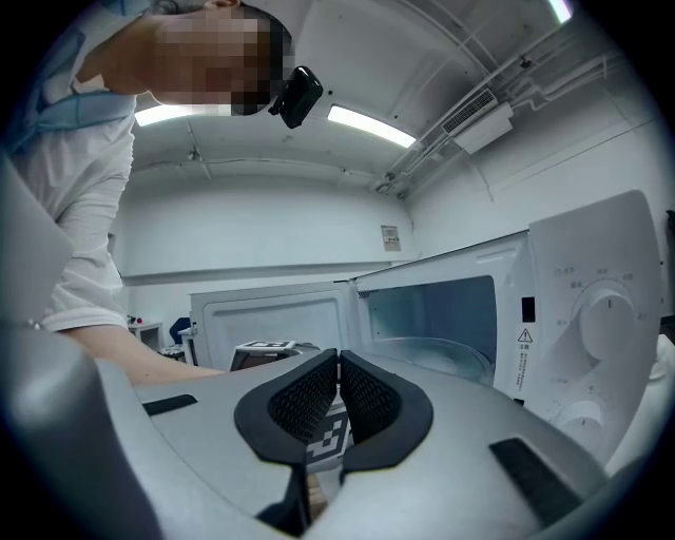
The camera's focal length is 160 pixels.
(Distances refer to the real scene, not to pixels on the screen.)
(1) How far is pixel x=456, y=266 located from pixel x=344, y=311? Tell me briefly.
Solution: Estimated: 25.8 centimetres.
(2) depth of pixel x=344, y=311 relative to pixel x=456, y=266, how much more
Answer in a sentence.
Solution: Pixel x=344, y=311 is farther by 21.0 centimetres.
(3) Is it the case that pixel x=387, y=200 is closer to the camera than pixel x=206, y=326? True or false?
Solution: false
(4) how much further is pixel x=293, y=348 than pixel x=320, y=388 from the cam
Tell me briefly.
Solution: 7.5 centimetres more distance.
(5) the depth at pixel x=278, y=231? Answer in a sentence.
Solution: The camera is 226.9 centimetres from pixel x=278, y=231.
